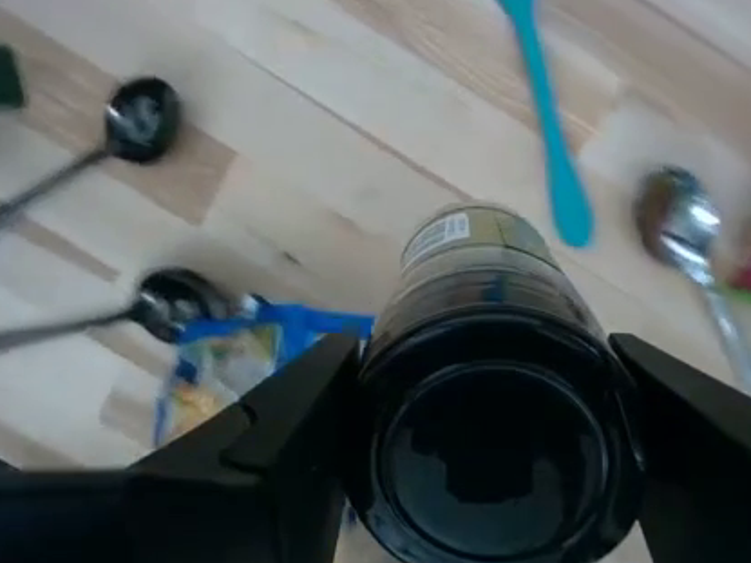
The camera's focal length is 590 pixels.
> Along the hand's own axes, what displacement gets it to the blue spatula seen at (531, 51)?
Right: 1.5 inches; up: 1.9 inches; forward: 7.9 inches.
